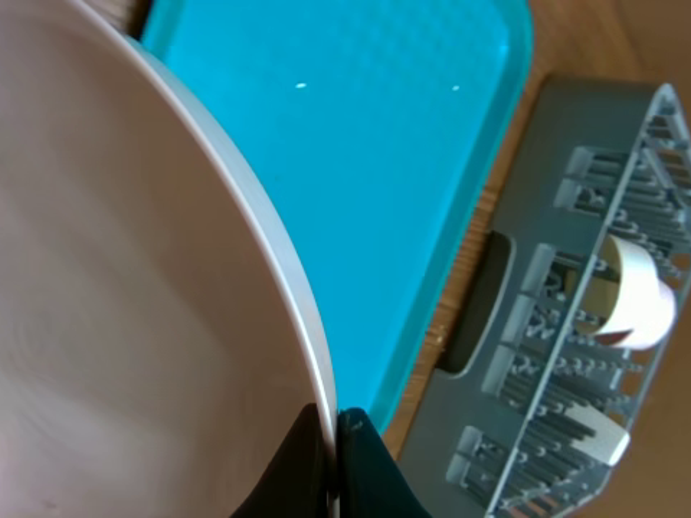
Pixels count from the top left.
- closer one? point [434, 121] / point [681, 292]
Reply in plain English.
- point [434, 121]
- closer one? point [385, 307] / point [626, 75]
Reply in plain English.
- point [385, 307]
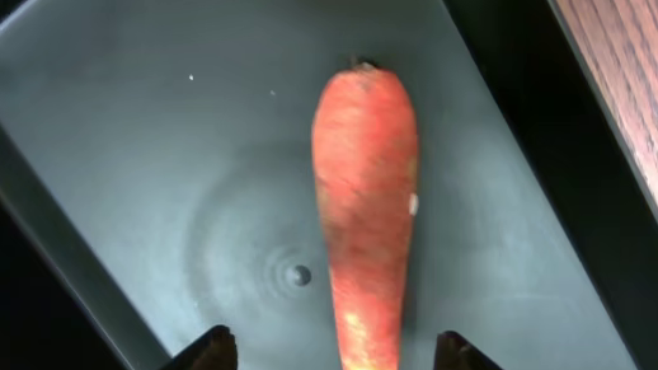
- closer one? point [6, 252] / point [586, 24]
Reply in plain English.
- point [586, 24]
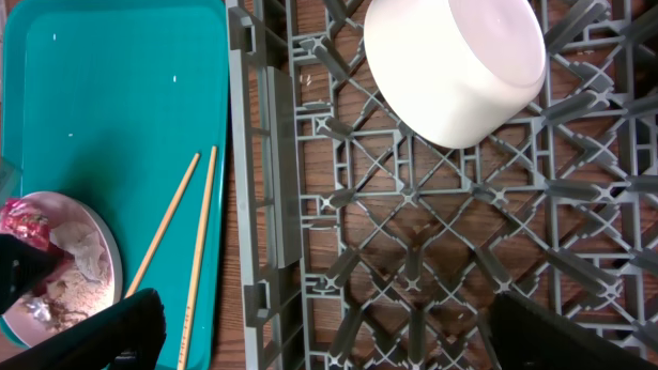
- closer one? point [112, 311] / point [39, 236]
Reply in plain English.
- point [112, 311]
